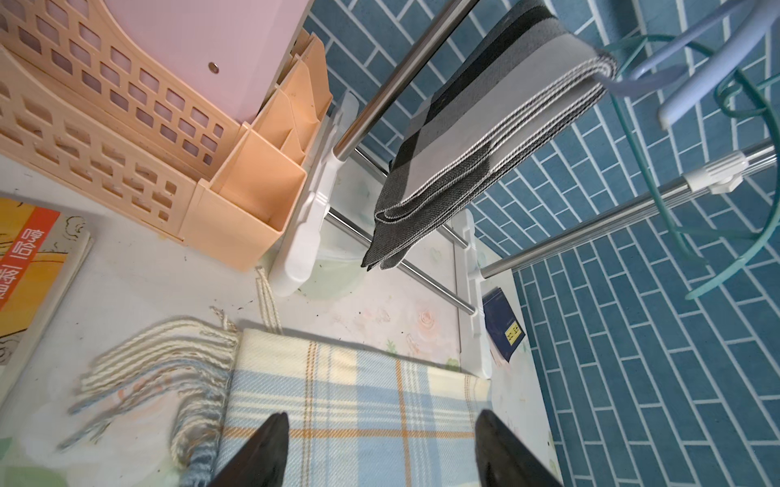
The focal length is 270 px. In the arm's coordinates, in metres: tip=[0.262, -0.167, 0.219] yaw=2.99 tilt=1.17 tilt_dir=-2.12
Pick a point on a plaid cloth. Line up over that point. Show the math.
Plaid cloth: at (383, 414)
Spot straight below the gripper: (212, 429)
Gap right in the picture ≈ 0.179 m
Gap up in the picture ≈ 0.017 m
Picture right, in the arm's axes = (cos(yaw), sin(yaw)) = (cos(2.99), sin(2.99)) = (-0.989, 0.151)
Picture up, in the arm's axes = (-sin(yaw), cos(yaw)) = (-0.151, -0.989)
Move = gap right × picture right + gap up × picture up = 0.179 × (-0.989, 0.151) + 0.017 × (-0.151, -0.989) = (-0.180, 0.010) m
Target = tip + move = (0.262, -0.167) + (-0.180, 0.010) = (0.082, -0.157) m
Length of the move = √((-0.180)² + 0.010²) = 0.180 m
Lined up before the move (within 0.02 m)? 0.180 ≥ 0.02, so no
